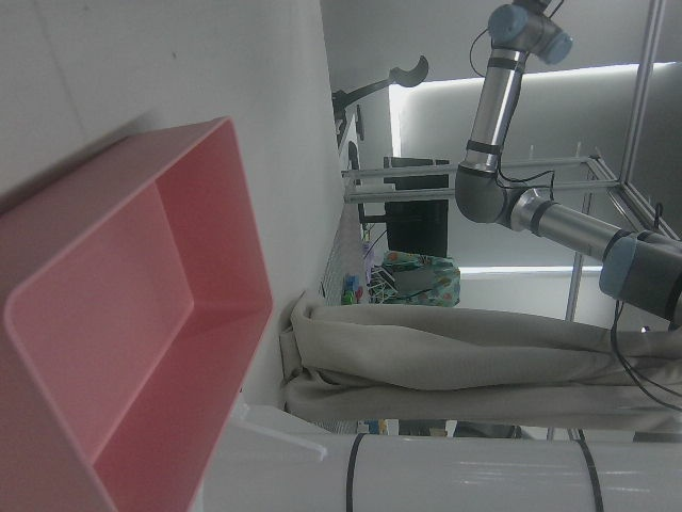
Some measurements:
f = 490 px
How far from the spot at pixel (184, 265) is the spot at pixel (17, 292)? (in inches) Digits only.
13.9
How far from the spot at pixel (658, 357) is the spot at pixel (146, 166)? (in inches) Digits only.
37.8
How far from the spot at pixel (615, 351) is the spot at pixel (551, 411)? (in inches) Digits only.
6.9
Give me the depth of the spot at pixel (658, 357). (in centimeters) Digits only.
92.2
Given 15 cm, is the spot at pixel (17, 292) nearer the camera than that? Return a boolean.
False
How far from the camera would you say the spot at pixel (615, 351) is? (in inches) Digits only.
36.7
